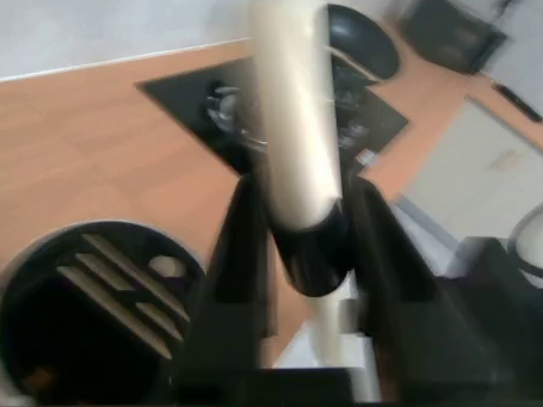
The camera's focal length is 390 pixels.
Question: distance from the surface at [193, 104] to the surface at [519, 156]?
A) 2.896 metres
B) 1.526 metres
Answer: B

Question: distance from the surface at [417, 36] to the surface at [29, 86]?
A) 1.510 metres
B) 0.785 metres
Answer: A

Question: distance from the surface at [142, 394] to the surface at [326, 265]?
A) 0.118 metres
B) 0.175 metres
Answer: B

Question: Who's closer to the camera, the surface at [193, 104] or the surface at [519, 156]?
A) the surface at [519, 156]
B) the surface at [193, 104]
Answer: B

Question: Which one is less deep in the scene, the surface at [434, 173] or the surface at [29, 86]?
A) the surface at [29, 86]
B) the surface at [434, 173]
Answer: A

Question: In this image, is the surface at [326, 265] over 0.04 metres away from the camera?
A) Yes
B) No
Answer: A

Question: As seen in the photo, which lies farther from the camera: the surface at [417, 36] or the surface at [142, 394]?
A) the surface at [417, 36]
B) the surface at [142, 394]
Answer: A

